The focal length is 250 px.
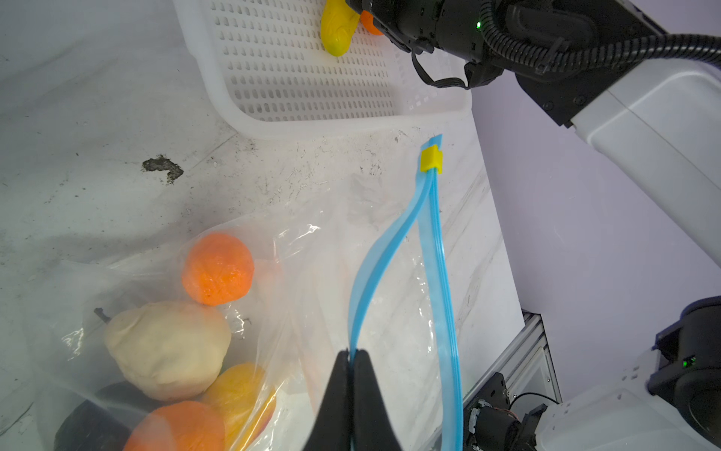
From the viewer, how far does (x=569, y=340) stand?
1.937 ft

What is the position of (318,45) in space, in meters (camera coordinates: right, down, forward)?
(-0.050, -0.232, 0.355)

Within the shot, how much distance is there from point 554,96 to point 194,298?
0.991ft

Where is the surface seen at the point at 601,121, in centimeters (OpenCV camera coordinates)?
(15.4, -5.9, 15.8)

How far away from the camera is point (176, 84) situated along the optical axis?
10.31 inches

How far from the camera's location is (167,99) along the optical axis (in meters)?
0.256

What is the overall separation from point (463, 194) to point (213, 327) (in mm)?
475

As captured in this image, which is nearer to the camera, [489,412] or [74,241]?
[74,241]

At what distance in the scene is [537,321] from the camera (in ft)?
2.025

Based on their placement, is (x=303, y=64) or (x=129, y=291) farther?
(x=303, y=64)

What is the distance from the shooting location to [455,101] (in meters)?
0.372

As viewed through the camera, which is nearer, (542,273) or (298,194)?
(298,194)

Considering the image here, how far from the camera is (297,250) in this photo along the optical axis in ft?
1.024

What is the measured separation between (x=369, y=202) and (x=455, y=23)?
22.2cm

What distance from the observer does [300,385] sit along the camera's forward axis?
29.4cm

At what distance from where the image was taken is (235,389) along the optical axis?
0.690ft
